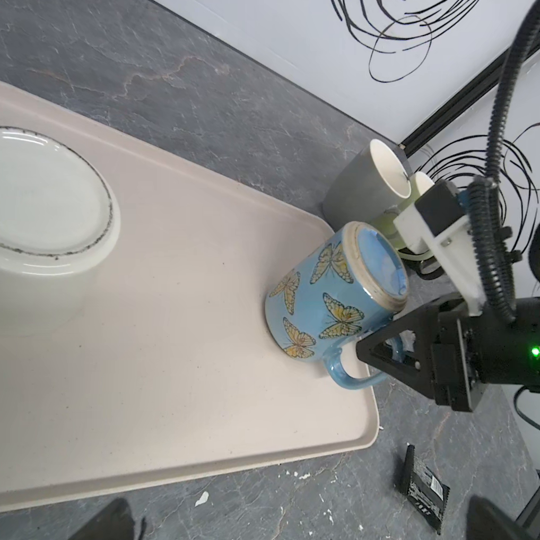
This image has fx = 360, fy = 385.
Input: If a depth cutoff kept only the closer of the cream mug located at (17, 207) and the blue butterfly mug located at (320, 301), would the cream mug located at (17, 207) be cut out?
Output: no
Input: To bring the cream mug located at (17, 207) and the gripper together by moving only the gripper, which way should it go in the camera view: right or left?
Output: left
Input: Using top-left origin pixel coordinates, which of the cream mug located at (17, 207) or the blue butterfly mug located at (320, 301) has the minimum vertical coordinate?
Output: the cream mug
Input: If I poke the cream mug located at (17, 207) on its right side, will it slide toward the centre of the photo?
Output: no
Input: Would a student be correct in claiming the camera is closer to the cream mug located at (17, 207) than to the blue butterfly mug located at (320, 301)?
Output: yes
